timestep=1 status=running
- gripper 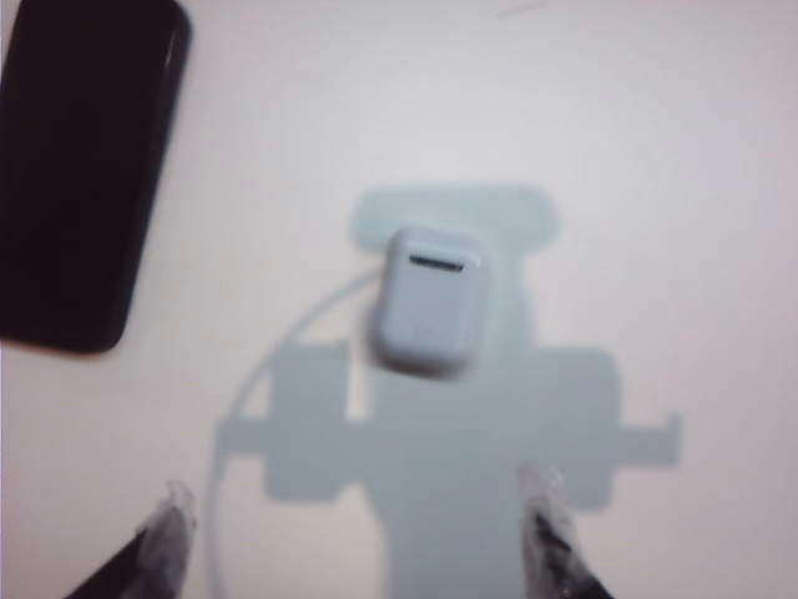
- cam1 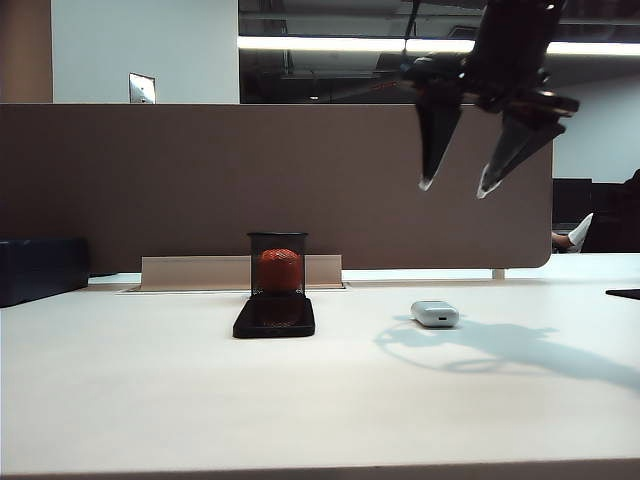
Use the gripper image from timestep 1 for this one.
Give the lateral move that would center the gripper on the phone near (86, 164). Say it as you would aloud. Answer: One hundred thirty-eight millimetres left
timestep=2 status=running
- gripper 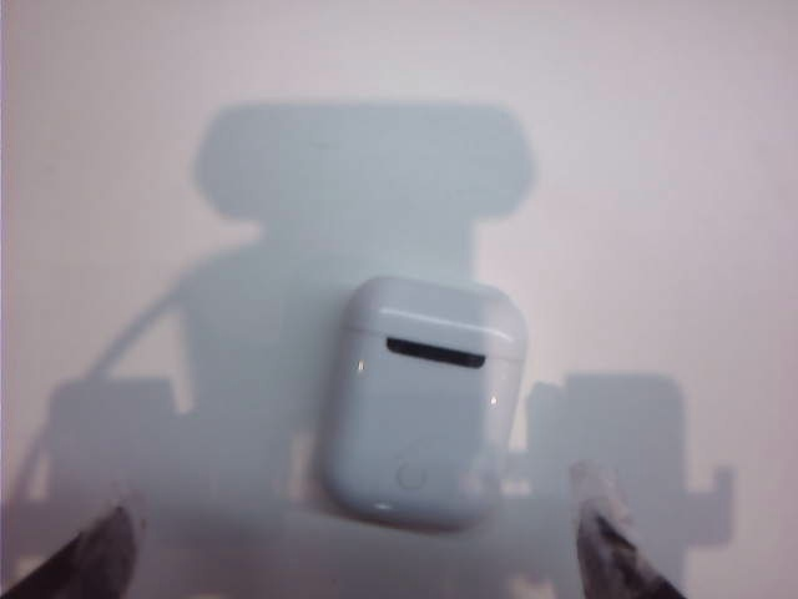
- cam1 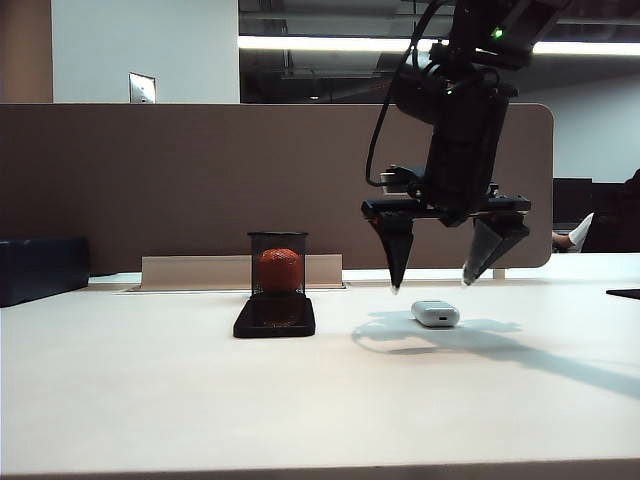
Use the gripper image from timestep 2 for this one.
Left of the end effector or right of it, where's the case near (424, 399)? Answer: Right
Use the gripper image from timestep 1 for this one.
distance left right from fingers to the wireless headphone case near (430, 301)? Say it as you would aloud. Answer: Sixteen millimetres right
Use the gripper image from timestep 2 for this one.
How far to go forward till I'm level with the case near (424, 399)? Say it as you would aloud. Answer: Thirty-one millimetres
